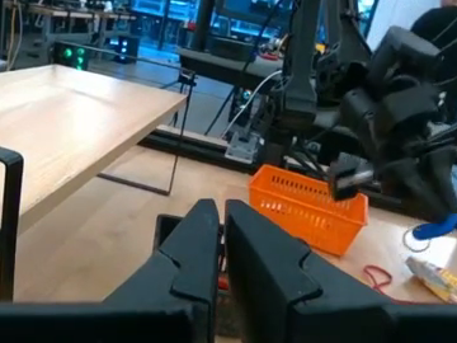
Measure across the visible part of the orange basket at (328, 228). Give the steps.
Physical span ≈ 13.8 cm
Edge pixels: (249, 192), (360, 228)
Span in pixels = √((360 - 249)² + (228 - 192)²) = 117 px
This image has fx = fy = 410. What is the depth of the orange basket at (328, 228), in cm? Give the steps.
Distance = focal length · physical span / span in pixels = 410 · 13.8 / 117 = 48.4 cm
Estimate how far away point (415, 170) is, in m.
0.429
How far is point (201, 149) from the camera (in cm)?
76.9
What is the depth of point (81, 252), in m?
0.419
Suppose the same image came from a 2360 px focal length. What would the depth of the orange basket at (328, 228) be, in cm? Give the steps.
Distance = focal length · physical span / span in pixels = 2360 · 13.8 / 117 = 278.4 cm
